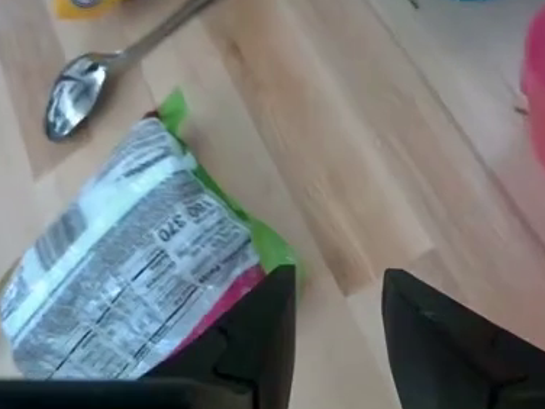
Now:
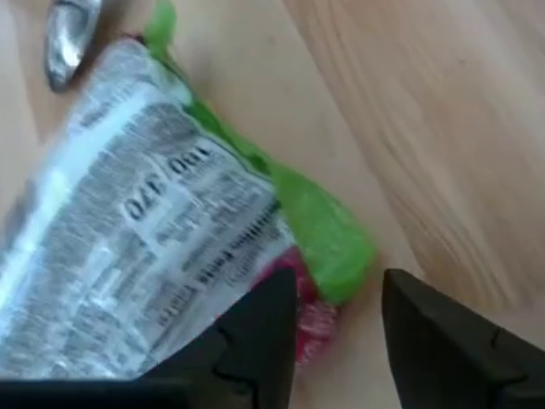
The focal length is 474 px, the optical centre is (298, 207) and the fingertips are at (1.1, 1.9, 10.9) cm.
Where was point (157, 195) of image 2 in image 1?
[179, 227]
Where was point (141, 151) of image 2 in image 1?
[170, 200]
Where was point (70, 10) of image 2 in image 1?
[74, 84]
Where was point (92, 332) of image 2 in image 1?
[127, 308]
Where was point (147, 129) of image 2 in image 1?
[174, 186]
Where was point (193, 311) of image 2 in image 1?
[194, 299]
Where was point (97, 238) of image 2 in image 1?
[136, 250]
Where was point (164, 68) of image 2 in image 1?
[178, 142]
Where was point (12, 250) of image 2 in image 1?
[62, 252]
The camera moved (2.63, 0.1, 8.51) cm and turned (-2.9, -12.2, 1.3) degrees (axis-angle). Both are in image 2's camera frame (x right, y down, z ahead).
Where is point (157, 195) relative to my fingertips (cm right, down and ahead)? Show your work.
In image 1: (179, 227)
Lens distortion: small
With the camera's turn undone = (179, 227) rotated by (2.9, 12.2, -1.3) degrees = (283, 204)
Shift in x = 283 - 157 = 126 px
Pixels from centre = 283 - 298 = -15 px
Depth = (focal length × move right - pixels from centre × move ahead) / shift = (474 × 2.63 - (-15) × 8.51) / 126 = (1246.62 - (-127.65)) / 126 = 1374.27 / 126 = 10.9 cm
Right of the camera = (x - centre x) × depth / focal length = (157 - 298) × 10.9 / 474 = -3.2 cm
Down from the camera = (y - centre y) × depth / focal length = (195 - 207) × 10.9 / 474 = -0.3 cm
Offset = (right, down, depth) - fingertips = (-3.2, -0.3, 10.9) - (1.1, 1.9, 10.9) = (-4.3, -2.2, 0.0) cm
Would the fingertips close on that exact spot? no
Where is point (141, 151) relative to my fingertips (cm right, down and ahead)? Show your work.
In image 1: (170, 200)
Lens distortion: small
With the camera's turn undone = (170, 200) rotated by (2.9, 12.2, -1.3) degrees = (273, 178)
Shift in x = 273 - 141 = 132 px
Pixels from centre = 273 - 298 = -25 px
Depth = (focal length × move right - pixels from centre × move ahead) / shift = (474 × 2.63 - (-25) × 8.51) / 132 = (1246.62 - (-212.75)) / 132 = 1459.37 / 132 = 11.1 cm
Right of the camera = (x - centre x) × depth / focal length = (141 - 298) × 11.1 / 474 = -3.7 cm
Down from the camera = (y - centre y) × depth / focal length = (151 - 207) × 11.1 / 474 = -1.3 cm
Offset = (right, down, depth) - fingertips = (-3.7, -1.3, 11.1) - (1.1, 1.9, 10.9) = (-4.8, -3.2, 0.2) cm
Would the fingertips close on that exact spot? no
